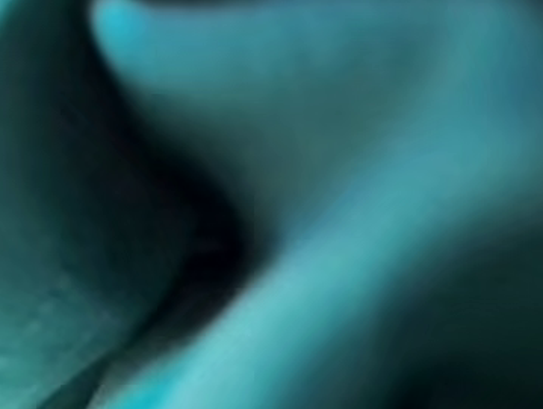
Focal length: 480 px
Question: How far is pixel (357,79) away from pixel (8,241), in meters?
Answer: About 0.060 m apart.

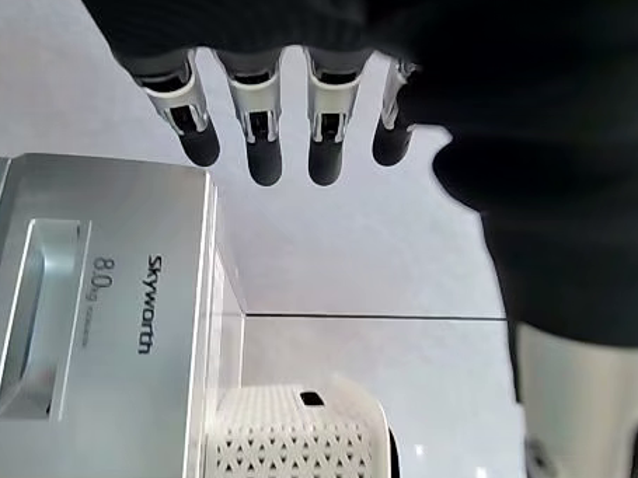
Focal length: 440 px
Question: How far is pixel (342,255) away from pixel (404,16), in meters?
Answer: About 0.733 m apart.

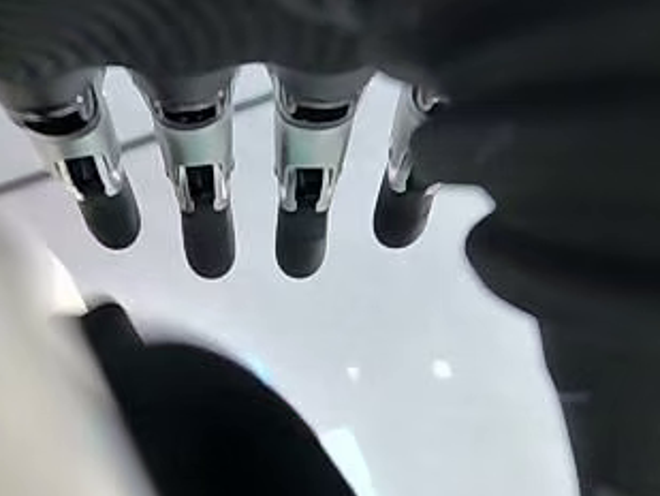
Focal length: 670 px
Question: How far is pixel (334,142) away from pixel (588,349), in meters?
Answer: About 0.094 m apart.

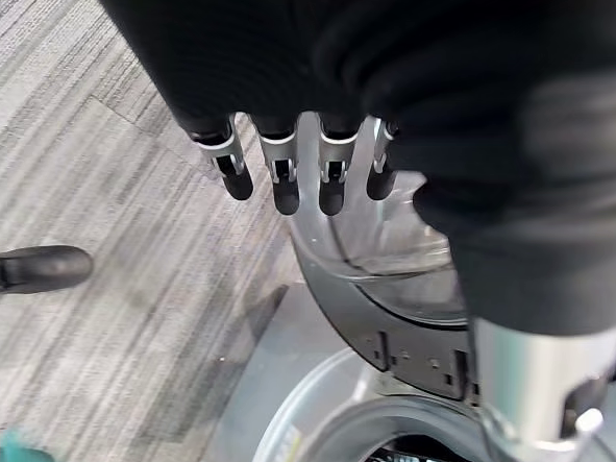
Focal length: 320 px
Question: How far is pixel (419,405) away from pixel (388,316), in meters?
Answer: About 0.092 m apart.

